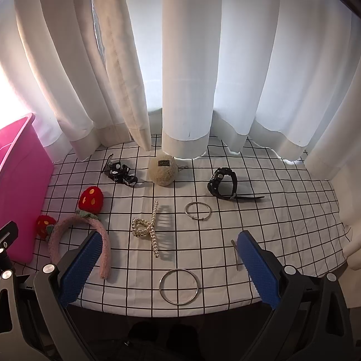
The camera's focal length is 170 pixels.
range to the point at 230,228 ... 0.337 m.
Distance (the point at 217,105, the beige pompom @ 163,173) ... 0.228 m.
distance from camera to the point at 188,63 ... 0.234 m.
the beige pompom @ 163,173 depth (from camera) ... 0.364 m.
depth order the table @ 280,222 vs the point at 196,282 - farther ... The table @ 280,222.
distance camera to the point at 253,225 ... 0.340 m.
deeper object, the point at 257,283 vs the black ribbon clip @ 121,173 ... The black ribbon clip @ 121,173.
